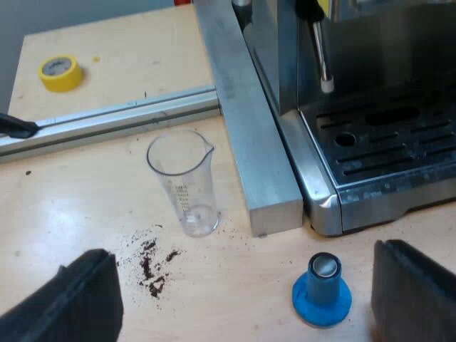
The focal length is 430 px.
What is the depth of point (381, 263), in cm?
11.3
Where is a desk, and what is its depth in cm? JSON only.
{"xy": [86, 206], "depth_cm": 47.2}
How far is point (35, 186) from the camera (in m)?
0.50
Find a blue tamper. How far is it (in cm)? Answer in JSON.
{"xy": [321, 291], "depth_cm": 33.7}
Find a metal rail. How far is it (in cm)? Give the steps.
Location: (249, 143)
Endpoints: (224, 119), (269, 108)
Apparent size = √((269 - 224)² + (119 - 108)²) = 46 px
Physical size ≈ 5.0 cm
Distance from the camera = focal length · physical size / apparent size = 430 · 5.0 / 46 = 46.7 cm
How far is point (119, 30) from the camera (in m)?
0.68
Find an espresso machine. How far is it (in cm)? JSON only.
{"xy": [286, 58], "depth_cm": 40.9}
